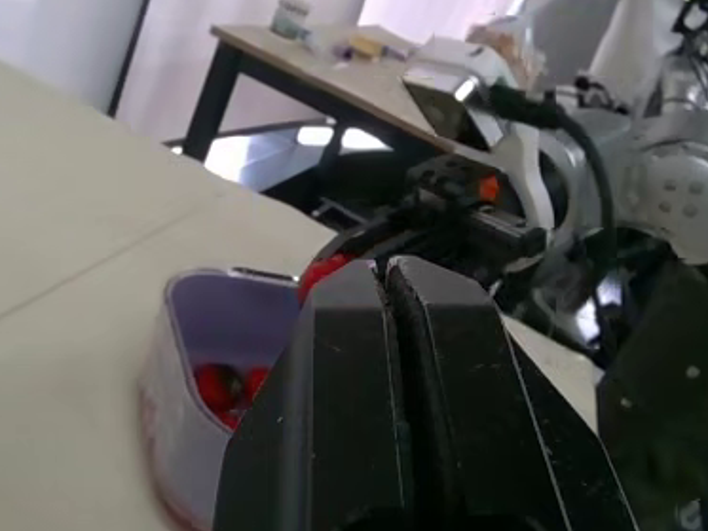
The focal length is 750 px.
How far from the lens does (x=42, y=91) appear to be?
2.486ft

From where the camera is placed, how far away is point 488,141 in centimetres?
30.9

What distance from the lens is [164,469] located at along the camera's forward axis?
34.6cm

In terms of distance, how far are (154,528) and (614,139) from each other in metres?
0.278

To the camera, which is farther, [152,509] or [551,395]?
[152,509]

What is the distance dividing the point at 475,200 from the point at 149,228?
0.363m

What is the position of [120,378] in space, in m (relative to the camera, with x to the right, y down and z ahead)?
(-0.135, 0.065, 0.427)

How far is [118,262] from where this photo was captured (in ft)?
1.734

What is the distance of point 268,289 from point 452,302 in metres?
0.380

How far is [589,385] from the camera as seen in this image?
0.597 meters

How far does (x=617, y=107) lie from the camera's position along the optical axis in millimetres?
366

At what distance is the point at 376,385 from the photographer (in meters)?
0.066

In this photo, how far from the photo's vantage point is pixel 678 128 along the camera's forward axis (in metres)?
0.351

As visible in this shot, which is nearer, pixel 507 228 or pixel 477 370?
pixel 477 370

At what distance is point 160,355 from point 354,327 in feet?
1.037

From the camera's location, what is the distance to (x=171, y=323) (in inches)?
14.17

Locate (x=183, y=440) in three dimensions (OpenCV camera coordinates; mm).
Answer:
(-76, 78, 333)

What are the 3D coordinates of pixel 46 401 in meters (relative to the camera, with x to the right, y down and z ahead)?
(-0.162, 0.072, 0.390)

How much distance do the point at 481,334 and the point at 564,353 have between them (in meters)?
0.608
